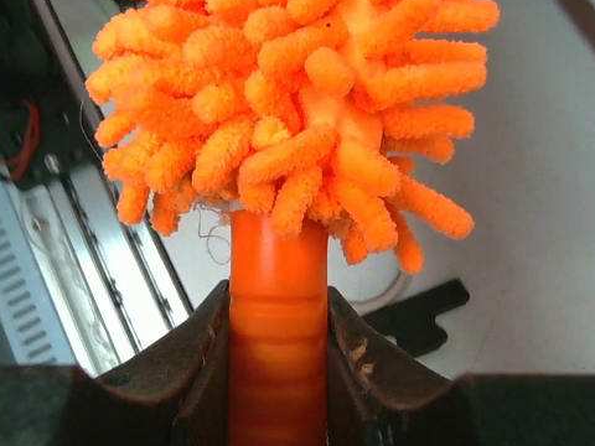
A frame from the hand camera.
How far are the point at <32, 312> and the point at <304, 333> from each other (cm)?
They're about 32.7 cm apart.
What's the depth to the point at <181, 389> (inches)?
2.7 in from the camera.
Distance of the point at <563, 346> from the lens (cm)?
Roughly 37.8 cm from the viewpoint.
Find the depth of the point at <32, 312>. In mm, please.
I'd say 364 mm.
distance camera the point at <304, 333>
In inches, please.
4.3 in from the camera.
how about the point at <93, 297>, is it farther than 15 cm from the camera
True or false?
True.
